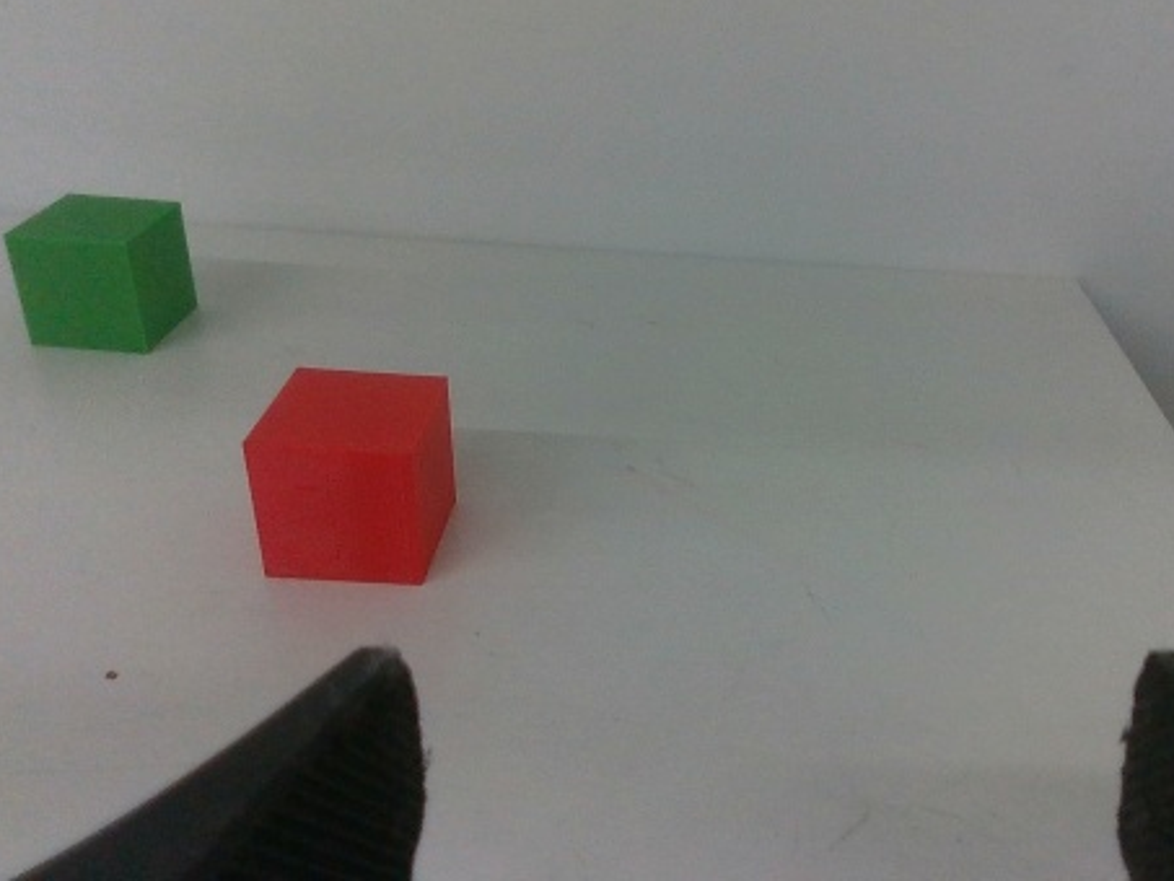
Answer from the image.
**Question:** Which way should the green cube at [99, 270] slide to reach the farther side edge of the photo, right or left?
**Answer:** Right

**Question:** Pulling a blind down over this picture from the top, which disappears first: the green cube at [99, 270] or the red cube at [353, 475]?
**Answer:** The green cube

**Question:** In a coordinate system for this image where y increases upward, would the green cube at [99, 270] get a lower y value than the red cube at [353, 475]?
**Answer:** No

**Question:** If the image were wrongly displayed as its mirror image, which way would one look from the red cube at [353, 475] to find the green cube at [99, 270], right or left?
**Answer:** Right

